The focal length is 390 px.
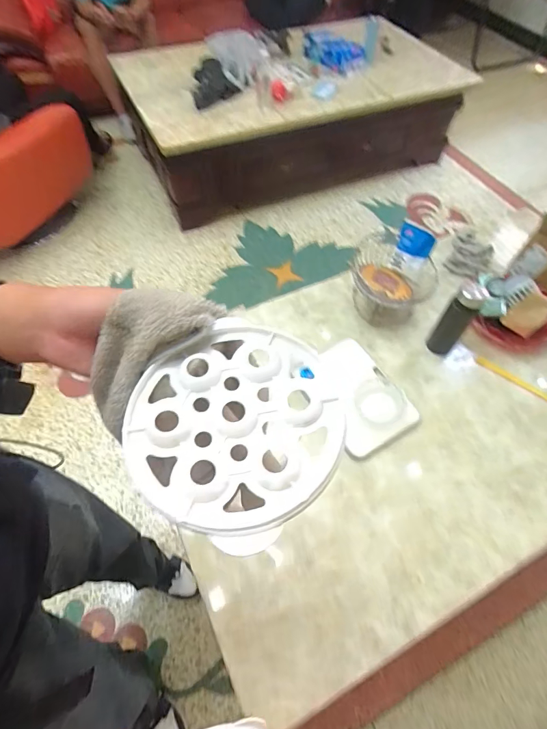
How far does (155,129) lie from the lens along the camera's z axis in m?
1.675

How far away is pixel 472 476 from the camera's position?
3.031ft

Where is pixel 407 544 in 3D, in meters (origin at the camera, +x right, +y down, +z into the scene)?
(0.290, 0.390, 0.840)

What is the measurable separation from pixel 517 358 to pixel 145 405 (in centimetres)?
116.0

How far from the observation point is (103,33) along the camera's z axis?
209.5 cm

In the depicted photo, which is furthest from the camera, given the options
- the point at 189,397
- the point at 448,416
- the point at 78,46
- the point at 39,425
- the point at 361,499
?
the point at 78,46

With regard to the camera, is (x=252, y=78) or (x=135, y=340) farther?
(x=252, y=78)

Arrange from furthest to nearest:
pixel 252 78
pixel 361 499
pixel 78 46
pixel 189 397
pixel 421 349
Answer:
1. pixel 78 46
2. pixel 252 78
3. pixel 421 349
4. pixel 361 499
5. pixel 189 397

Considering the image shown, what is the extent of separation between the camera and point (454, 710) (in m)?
1.018

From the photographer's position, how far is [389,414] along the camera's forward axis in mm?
978

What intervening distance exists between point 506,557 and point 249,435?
852mm

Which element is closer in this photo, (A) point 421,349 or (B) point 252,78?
(A) point 421,349

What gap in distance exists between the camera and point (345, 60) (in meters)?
2.245

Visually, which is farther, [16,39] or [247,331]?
[16,39]

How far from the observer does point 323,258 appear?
6.841ft

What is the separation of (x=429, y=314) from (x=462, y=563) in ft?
2.222

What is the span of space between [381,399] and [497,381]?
0.363 meters

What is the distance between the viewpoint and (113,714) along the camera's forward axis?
0.591 meters

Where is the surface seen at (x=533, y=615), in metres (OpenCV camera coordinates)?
(0.799, 0.772, 1.188)

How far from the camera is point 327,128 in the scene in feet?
6.369

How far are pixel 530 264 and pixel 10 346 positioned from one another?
137.8 cm

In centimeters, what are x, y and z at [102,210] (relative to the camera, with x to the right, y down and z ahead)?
(-94.7, -84.9, 213.9)

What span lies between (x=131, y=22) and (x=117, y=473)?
2.369 metres
